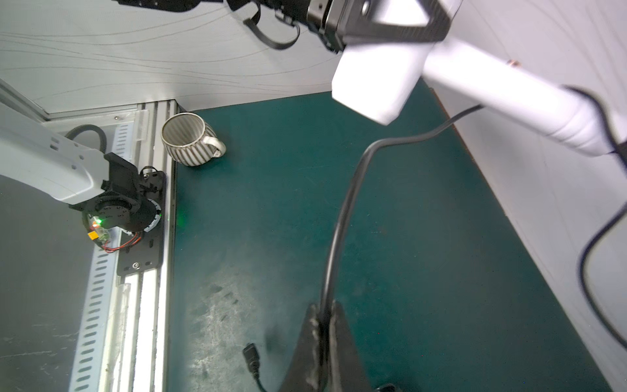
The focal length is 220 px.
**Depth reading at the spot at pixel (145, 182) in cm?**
46.7 cm

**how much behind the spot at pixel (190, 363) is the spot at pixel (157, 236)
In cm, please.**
7.4 cm

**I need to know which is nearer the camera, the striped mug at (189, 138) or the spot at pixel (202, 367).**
the spot at pixel (202, 367)

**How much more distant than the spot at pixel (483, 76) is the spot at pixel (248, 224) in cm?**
29.3 cm

